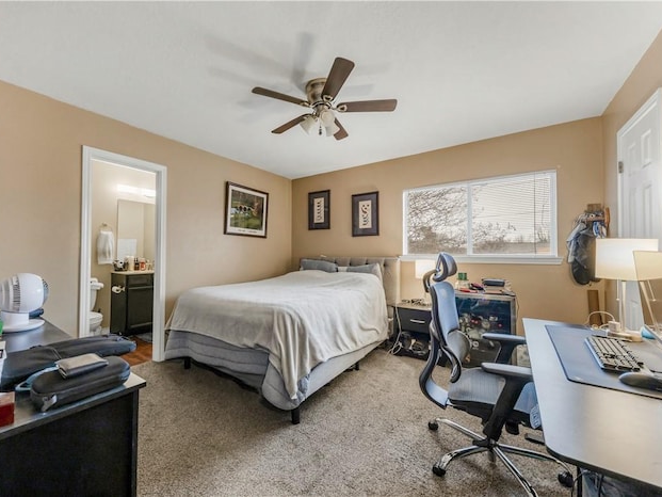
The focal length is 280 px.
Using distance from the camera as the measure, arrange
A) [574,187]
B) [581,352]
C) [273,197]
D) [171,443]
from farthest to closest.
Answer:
1. [273,197]
2. [574,187]
3. [171,443]
4. [581,352]

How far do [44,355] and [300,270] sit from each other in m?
3.62

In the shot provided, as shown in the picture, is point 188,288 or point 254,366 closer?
point 254,366

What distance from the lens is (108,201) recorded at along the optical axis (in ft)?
13.8

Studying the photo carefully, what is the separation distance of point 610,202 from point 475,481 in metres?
2.64

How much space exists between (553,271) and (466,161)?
156cm

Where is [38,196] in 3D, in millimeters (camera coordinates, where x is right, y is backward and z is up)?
(-2452, -2381, 433)

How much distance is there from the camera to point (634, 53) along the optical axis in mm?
1862

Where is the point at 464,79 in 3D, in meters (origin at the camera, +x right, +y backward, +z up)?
(1.02, -2.15, 1.30)

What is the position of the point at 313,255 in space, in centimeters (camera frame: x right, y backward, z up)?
(-29, -474, -12)

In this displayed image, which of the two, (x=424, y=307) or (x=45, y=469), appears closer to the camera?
(x=45, y=469)

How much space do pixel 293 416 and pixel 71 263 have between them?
239cm

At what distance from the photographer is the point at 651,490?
583 mm

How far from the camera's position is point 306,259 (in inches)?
175

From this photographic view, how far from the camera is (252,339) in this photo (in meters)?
2.16

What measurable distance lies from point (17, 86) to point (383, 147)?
3.43 metres

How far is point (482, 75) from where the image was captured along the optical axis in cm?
209

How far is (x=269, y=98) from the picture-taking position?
2.43 meters

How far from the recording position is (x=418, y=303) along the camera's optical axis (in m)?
3.55

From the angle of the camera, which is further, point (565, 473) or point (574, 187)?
point (574, 187)

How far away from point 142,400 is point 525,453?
107 inches

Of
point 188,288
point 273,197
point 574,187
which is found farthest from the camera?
point 273,197

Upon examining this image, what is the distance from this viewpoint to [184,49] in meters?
1.85
